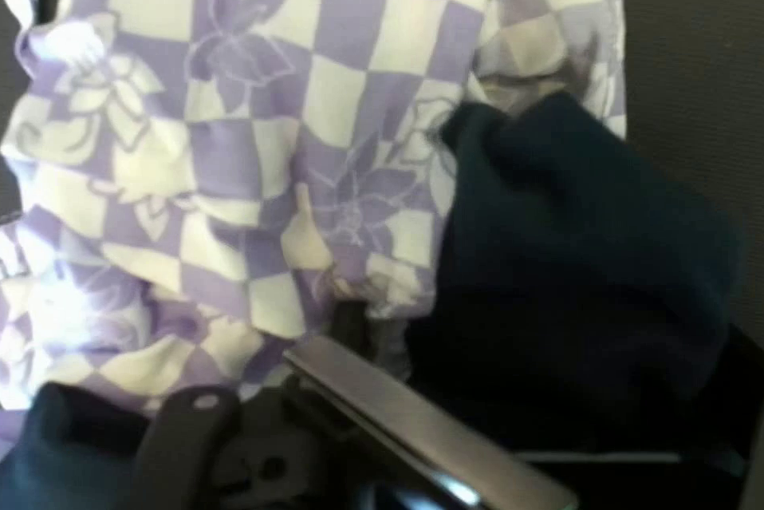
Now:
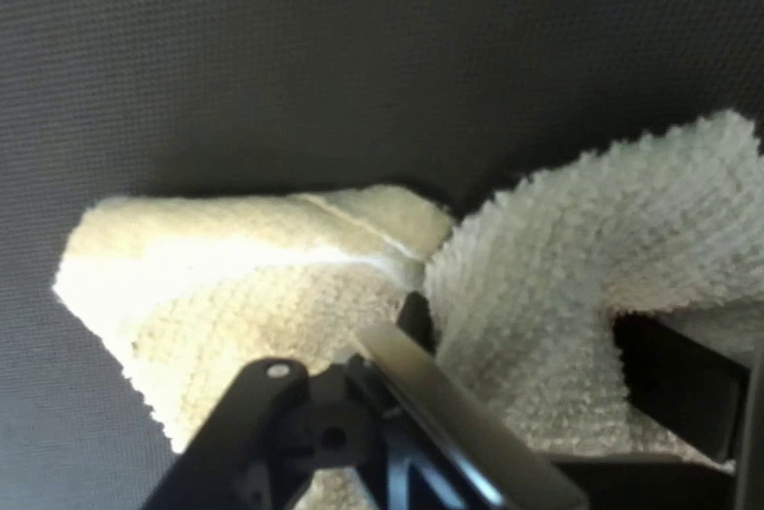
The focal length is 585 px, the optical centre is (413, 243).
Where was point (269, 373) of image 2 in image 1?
on the gripper
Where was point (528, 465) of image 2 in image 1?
on the gripper
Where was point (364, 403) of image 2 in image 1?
on the gripper
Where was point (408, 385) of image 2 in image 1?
on the gripper
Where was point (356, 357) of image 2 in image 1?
on the gripper
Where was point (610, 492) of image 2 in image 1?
on the gripper
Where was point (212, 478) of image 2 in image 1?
on the gripper
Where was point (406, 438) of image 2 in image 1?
on the gripper
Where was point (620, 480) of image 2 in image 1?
on the gripper
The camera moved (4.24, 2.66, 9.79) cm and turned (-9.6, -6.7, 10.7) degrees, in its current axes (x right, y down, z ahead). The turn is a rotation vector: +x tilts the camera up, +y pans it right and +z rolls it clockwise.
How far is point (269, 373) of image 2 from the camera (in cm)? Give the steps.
Match in image 1: it moves with the camera, so can't triangulate
Estimated depth ≈ 11.0 cm
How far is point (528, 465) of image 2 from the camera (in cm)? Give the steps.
Match in image 1: it moves with the camera, so can't triangulate
Estimated depth ≈ 8.1 cm
